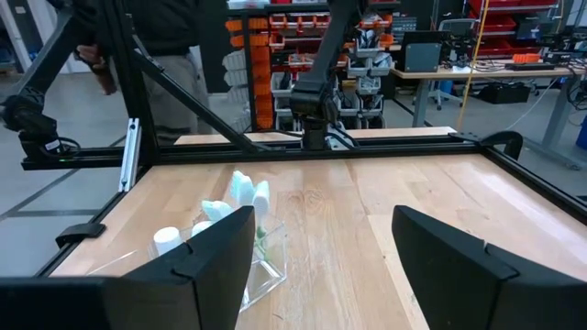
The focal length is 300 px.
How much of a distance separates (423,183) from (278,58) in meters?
1.979

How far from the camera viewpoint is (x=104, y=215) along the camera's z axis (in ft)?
1.553

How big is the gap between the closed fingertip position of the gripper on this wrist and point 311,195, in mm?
404

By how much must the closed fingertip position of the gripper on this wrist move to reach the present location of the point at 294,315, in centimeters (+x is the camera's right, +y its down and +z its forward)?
(-1.0, 13.4, 19.0)

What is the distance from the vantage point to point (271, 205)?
1.596ft

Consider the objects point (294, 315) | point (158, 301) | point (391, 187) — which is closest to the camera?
point (158, 301)

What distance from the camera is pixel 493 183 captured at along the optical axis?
0.526 meters

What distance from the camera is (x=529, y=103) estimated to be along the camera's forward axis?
3.943 m

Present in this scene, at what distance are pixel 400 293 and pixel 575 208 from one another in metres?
0.331

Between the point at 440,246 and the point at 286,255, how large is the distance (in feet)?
1.066

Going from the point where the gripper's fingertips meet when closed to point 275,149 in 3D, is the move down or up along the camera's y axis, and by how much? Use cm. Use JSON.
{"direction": "up", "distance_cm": 5.5}

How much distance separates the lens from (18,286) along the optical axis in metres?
0.034

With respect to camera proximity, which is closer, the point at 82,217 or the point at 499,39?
the point at 82,217

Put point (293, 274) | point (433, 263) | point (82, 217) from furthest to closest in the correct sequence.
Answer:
point (82, 217), point (293, 274), point (433, 263)

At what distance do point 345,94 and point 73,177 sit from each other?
2.308m

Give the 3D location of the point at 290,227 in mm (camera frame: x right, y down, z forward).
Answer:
(-6, 90, 432)

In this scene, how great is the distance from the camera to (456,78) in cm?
198.5

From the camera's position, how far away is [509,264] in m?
0.061

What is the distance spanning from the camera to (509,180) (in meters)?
0.534

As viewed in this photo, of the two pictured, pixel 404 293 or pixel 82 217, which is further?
pixel 82 217

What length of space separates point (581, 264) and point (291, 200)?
1.257ft

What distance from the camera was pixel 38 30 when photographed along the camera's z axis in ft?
13.494

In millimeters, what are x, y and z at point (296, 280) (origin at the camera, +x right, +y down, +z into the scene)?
(2, 133, 343)

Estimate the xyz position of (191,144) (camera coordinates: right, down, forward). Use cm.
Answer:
(-24.8, -5.3, 70.5)

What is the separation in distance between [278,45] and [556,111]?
2.399m

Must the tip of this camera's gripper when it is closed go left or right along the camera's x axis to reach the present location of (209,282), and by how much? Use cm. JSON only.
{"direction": "left", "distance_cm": 2.9}

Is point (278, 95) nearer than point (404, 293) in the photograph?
No
